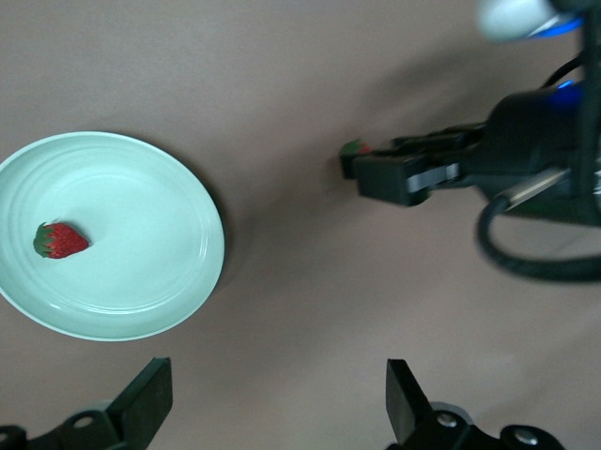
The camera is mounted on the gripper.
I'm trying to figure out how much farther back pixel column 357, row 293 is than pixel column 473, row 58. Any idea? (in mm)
63 millimeters.

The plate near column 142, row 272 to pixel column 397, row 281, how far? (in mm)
276 millimeters.

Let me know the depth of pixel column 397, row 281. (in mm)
423 millimeters.

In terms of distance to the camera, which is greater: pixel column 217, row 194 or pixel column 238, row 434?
Pixel column 238, row 434.

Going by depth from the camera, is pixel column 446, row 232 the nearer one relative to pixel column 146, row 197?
Nope.

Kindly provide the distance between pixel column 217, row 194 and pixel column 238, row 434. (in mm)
307 millimeters.

